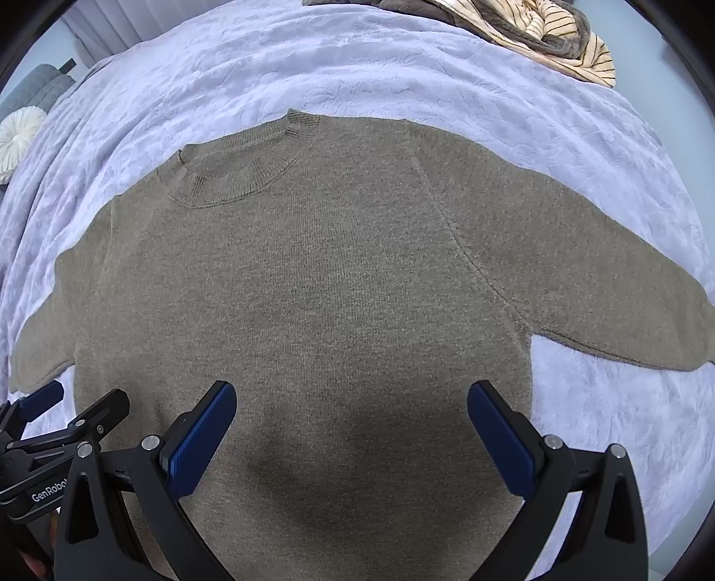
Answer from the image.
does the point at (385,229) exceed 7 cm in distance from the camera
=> Yep.
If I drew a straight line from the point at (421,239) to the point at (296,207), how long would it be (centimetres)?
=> 8.9 cm.
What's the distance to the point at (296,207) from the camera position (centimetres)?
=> 18.5 cm.
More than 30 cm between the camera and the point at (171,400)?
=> Nope.
